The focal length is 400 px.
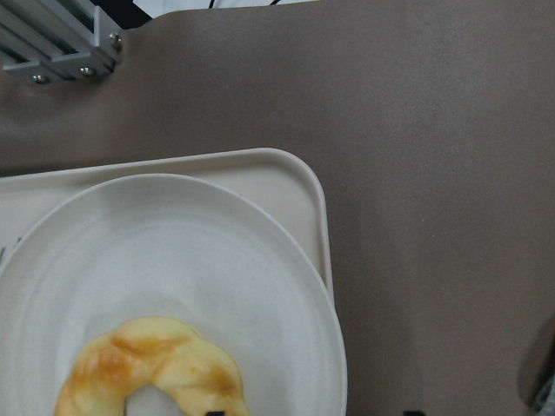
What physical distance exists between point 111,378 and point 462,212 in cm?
20.2

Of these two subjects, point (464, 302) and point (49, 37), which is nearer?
point (464, 302)

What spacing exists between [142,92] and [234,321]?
157 millimetres

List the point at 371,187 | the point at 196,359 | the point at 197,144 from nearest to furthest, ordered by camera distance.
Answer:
the point at 196,359
the point at 371,187
the point at 197,144

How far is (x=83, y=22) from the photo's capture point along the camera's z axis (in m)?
0.241

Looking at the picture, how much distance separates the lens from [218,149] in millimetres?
246

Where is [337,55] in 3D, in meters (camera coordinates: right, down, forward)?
(0.036, -0.092, 0.242)

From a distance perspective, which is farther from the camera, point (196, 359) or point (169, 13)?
point (169, 13)

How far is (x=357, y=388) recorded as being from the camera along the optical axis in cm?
21.4

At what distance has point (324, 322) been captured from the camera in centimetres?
20.7

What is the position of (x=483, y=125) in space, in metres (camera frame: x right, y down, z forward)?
(0.114, -0.046, 0.222)

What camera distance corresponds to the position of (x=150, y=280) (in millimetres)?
235

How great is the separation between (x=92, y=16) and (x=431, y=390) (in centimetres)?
28.7

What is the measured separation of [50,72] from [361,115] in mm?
200

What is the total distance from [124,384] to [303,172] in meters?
0.145

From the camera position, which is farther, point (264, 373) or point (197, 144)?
point (197, 144)

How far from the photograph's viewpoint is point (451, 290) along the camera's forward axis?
8.38 inches

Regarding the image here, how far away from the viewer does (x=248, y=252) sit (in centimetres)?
22.6

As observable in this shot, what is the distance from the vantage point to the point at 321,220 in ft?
0.726

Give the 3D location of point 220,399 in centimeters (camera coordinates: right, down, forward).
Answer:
(-2.7, 9.1, 19.2)

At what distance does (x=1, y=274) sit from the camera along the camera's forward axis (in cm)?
22.3

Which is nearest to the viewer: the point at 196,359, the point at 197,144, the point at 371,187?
the point at 196,359

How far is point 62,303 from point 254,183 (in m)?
0.132
